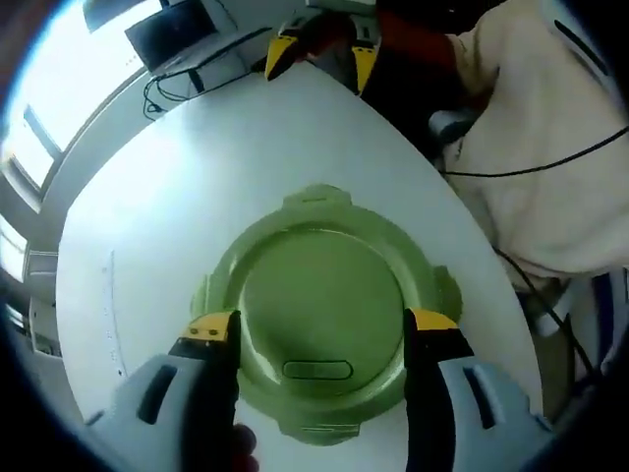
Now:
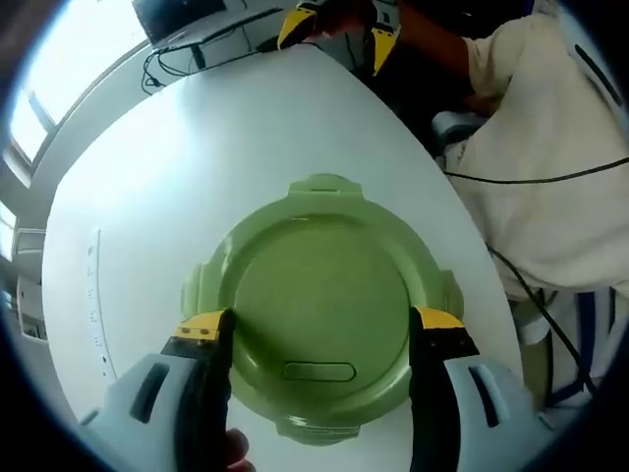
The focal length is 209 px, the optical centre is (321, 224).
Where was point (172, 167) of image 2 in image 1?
[179, 189]
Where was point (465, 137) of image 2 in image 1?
[461, 134]
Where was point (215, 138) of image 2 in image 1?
[218, 159]
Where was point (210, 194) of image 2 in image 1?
[216, 212]
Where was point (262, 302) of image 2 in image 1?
[264, 306]
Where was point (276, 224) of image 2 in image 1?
[273, 235]
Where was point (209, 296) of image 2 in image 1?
[215, 304]
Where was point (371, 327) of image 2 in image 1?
[366, 326]
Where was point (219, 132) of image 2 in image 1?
[221, 153]
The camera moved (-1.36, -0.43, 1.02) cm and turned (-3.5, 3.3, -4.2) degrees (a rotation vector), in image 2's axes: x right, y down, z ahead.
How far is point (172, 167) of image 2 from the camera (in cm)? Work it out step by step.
Same point in image 1: (179, 189)
Lens distortion: too large to triangulate
Depth ≈ 25.5 cm
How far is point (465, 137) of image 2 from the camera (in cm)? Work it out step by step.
Same point in image 1: (461, 134)
Lens distortion: too large to triangulate
Depth ≈ 38.3 cm
